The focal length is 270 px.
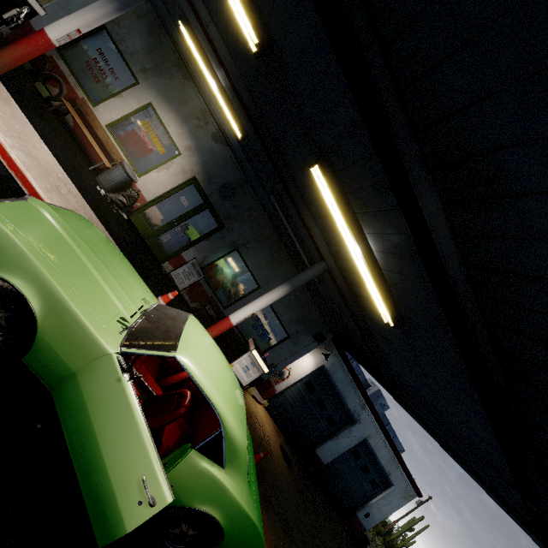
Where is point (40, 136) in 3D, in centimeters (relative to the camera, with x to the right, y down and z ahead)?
(-528, -311, 620)

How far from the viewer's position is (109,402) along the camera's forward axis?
97.2 inches

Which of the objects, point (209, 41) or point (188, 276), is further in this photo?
point (188, 276)

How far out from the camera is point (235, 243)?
9.68m

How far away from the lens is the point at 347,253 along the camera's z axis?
5328mm

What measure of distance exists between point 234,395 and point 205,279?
6.41 m

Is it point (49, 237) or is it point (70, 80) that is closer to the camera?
point (49, 237)

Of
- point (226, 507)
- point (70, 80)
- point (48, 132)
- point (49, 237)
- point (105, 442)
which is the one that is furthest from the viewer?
point (70, 80)

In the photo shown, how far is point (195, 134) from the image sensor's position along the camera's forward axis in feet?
29.1

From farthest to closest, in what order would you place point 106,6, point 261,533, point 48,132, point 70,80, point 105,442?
point 70,80, point 48,132, point 106,6, point 261,533, point 105,442

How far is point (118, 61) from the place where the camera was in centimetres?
823

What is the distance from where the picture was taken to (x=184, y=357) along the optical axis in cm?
306

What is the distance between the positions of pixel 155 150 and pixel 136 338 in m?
7.82

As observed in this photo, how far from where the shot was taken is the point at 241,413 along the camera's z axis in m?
3.70

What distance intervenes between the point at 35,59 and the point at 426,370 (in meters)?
12.7

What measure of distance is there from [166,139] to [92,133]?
2154 millimetres

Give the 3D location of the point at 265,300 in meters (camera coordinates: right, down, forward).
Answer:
(-0.20, 0.61, 6.19)

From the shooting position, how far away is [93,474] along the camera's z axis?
91.2 inches

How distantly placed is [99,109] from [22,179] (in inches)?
208

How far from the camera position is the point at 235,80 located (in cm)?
532

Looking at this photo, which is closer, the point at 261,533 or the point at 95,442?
the point at 95,442

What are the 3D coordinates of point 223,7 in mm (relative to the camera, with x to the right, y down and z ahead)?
(-819, -4285, 4402)

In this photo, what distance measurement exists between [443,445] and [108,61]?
13.0 metres
